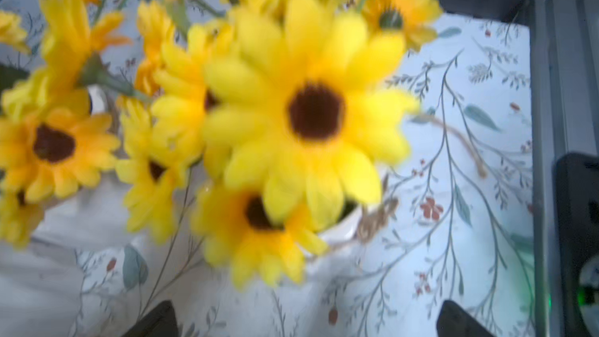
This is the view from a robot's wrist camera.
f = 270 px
In the gripper's forward direction, the gap from the tips to the sunflower at (402, 7) measures 67 millimetres.
Along its own axes, the gripper should go toward the sunflower at (402, 7) by 41 millimetres right and 92 millimetres up.
